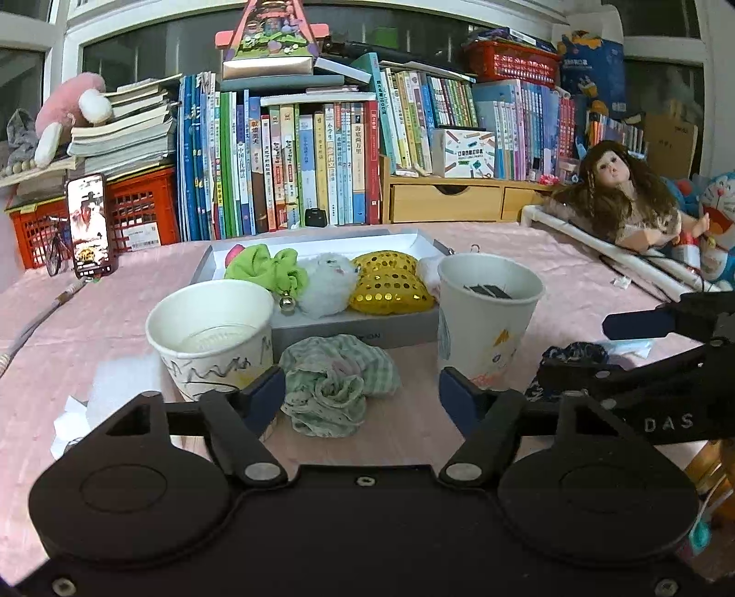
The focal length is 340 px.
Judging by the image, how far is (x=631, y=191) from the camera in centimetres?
43.5

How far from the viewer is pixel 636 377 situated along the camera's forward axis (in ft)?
0.345

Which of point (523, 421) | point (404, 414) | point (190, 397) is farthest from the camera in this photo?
point (404, 414)

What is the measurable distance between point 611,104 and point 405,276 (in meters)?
0.719

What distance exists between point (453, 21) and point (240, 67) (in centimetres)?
58.2

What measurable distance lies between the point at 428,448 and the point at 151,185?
1.719ft

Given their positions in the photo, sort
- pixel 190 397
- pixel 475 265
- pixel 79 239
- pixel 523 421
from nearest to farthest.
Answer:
pixel 523 421 < pixel 190 397 < pixel 475 265 < pixel 79 239

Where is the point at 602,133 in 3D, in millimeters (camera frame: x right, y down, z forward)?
(540, -356, 586)

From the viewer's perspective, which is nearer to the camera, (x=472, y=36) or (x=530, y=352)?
(x=530, y=352)

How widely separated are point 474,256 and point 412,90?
19.07 inches

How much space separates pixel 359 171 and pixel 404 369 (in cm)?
43.5

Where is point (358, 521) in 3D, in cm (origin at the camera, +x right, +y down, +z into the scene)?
(-0.1, 3.9, 4.8)

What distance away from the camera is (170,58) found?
593 mm

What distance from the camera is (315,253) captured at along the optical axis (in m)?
0.458

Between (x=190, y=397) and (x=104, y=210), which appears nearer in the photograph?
(x=190, y=397)

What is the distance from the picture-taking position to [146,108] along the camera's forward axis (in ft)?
1.325

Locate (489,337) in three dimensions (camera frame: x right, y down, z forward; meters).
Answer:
(0.076, 0.030, 0.201)

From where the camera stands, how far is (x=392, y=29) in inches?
26.47

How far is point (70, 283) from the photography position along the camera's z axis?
388 millimetres

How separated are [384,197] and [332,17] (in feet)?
1.565

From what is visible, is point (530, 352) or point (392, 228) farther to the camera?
point (392, 228)

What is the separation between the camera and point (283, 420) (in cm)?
21.2

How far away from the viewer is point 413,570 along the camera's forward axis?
37 mm
